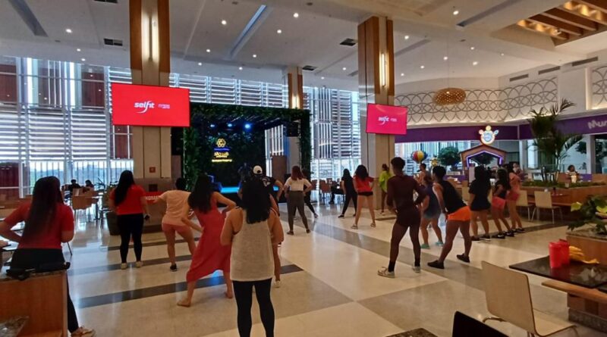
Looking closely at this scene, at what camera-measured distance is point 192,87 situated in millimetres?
16484

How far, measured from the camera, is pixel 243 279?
2.26m

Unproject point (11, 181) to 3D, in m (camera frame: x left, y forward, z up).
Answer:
(11.41, 13.05, -0.50)

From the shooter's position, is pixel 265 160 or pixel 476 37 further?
pixel 265 160

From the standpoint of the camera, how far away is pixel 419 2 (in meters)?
9.57

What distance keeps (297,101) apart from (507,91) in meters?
11.3

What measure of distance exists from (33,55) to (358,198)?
13310 mm

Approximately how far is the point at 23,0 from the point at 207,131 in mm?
7510

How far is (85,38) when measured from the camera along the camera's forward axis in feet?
36.6

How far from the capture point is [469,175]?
1387cm

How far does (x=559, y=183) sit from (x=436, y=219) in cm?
536

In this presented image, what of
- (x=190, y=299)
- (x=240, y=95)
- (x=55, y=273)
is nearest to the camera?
(x=55, y=273)

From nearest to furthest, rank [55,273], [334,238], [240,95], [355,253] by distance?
[55,273] < [355,253] < [334,238] < [240,95]

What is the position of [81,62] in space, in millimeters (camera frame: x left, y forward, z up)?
(9001, 13523, 4308)

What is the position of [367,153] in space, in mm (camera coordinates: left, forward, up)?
(-2044, 10633, 484)

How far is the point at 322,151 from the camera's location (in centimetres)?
1823

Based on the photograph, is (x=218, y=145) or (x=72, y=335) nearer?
(x=72, y=335)

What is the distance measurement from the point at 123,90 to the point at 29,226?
559cm

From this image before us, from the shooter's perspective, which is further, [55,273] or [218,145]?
[218,145]

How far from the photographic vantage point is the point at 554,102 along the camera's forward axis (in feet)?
50.2

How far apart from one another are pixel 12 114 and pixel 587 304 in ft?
56.9

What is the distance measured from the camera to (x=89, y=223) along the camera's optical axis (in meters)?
9.12

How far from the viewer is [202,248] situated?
3.53 meters
